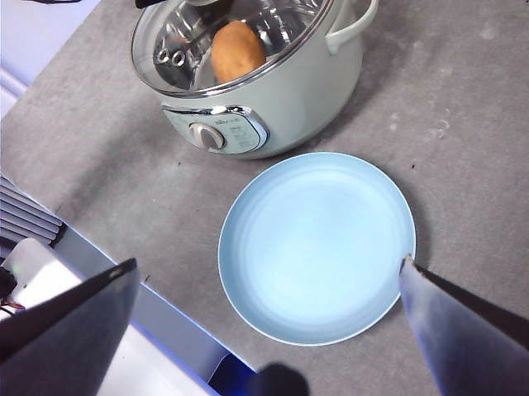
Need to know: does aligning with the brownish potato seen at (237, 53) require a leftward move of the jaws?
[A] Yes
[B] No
[A]

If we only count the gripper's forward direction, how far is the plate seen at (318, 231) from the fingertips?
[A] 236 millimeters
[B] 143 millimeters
[A]

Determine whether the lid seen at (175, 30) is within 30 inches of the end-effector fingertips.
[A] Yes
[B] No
[A]

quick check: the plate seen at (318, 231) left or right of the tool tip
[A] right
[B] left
[A]

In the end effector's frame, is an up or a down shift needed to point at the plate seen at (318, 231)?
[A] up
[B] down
[B]

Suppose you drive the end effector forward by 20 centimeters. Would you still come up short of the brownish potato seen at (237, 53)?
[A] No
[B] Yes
[B]

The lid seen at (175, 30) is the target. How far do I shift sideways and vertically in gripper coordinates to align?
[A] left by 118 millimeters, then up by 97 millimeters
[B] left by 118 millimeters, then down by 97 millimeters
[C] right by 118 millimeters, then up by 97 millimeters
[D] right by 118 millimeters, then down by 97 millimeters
[A]

